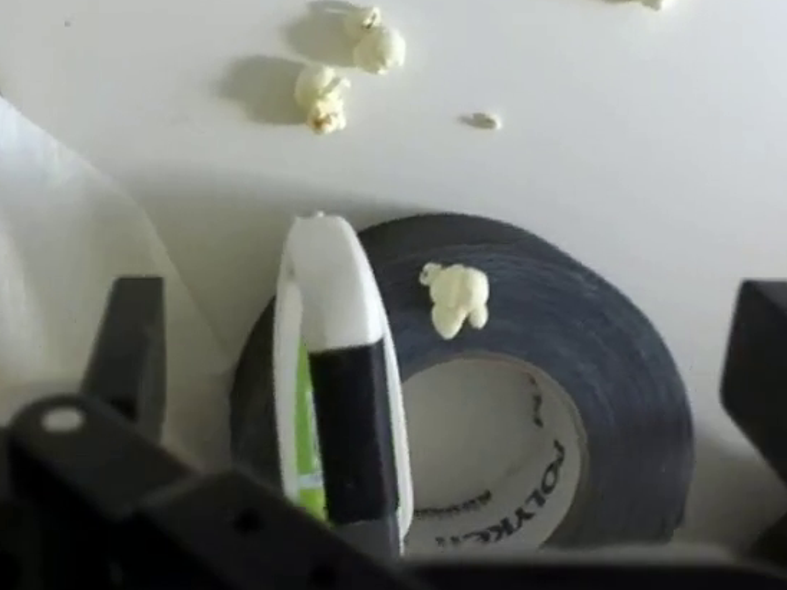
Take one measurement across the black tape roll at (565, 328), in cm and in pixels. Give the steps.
Actual size ≈ 13.7 cm
Edge pixels: (408, 218), (680, 522)
Size in pixels = √((680 − 408)² + (522 − 218)²) = 408 px
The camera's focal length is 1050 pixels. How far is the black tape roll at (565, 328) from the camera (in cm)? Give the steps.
Depth = focal length × actual size / size in pixels = 1050 × 13.7 / 408 = 35.3 cm
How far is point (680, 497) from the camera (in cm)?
35.5
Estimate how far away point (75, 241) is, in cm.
36.2
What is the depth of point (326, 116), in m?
0.364
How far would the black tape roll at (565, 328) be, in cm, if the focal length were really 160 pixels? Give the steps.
Depth = focal length × actual size / size in pixels = 160 × 13.7 / 408 = 5.4 cm
